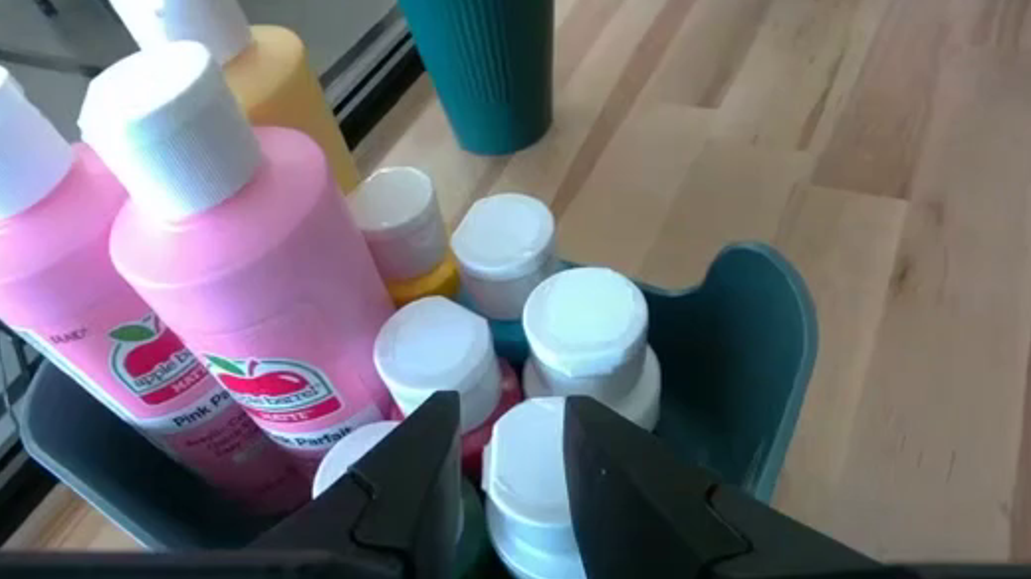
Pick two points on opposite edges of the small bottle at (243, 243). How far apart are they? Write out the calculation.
Real size ≈ 4.6 cm
Endpoints: (163, 317), (326, 167)
Size in the image = sqrt((326 - 163)^2 + (317 - 167)^2) = 222 px
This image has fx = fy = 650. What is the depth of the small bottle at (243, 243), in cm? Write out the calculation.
Depth = focal length * real size / size in the image = 650 * 4.6 / 222 = 13.5 cm
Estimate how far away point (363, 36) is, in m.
2.309
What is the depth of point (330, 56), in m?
2.268
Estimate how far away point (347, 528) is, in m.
0.062
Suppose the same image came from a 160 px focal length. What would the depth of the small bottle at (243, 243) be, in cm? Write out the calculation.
Depth = focal length * real size / size in the image = 160 * 4.6 / 222 = 3.3 cm
